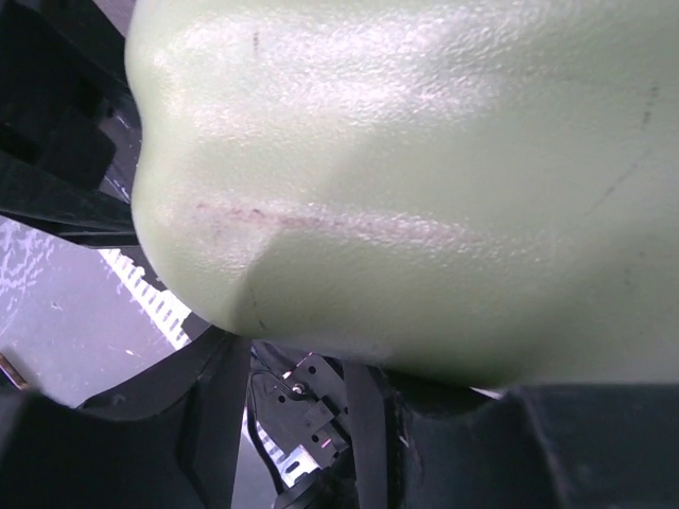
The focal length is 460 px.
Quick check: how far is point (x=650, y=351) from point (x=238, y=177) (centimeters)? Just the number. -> 6.9
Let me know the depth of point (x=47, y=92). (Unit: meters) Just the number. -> 0.184
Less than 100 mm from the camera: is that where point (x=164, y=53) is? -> yes
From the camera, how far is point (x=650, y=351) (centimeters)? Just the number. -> 7.0
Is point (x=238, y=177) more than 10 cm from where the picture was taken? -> no
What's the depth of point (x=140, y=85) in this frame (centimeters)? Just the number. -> 8.9
